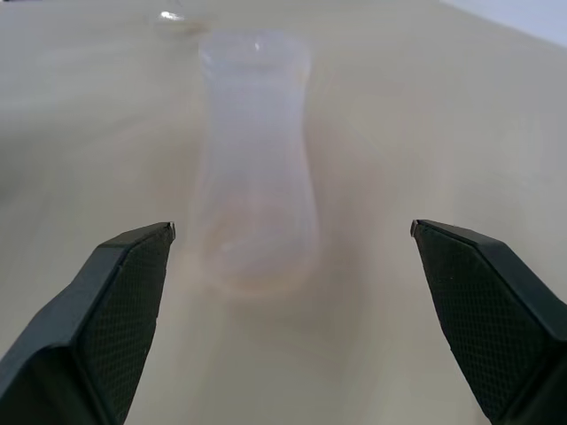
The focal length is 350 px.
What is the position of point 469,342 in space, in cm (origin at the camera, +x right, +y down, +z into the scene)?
(4.1, 2.8, 7.4)

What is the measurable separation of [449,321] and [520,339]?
23 millimetres

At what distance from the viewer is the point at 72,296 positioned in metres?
0.061

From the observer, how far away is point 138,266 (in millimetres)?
75

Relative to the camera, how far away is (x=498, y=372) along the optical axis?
0.065 m

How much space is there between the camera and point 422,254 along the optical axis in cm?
10.1

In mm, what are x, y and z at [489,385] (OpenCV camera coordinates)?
(41, 34, 68)

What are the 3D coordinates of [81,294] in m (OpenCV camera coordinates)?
(-0.034, 0.014, 0.061)

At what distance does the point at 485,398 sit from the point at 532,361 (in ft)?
0.055

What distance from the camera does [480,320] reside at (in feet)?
0.230

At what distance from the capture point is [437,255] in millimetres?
90

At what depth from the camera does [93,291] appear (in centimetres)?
6.1

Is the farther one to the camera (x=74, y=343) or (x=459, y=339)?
(x=459, y=339)

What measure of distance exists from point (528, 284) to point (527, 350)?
12 millimetres

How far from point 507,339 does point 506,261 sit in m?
0.015

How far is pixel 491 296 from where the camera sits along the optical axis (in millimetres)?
67

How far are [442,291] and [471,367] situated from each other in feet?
0.060

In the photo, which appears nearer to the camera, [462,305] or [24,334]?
[24,334]

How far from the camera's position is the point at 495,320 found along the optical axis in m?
0.066
